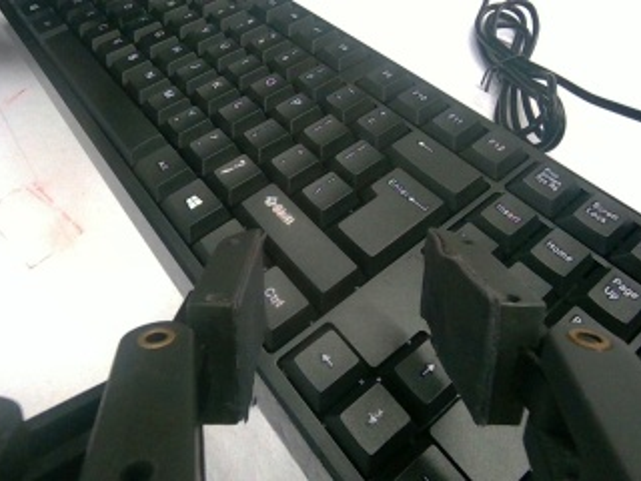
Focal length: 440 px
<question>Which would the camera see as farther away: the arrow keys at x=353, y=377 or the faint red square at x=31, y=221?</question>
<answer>The faint red square</answer>
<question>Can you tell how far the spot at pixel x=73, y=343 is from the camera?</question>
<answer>0.141 meters</answer>
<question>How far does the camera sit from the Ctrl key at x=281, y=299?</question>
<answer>0.128 meters</answer>
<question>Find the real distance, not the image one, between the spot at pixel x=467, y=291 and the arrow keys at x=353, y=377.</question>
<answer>0.050 meters</answer>
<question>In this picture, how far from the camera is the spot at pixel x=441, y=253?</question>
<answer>0.090 meters</answer>
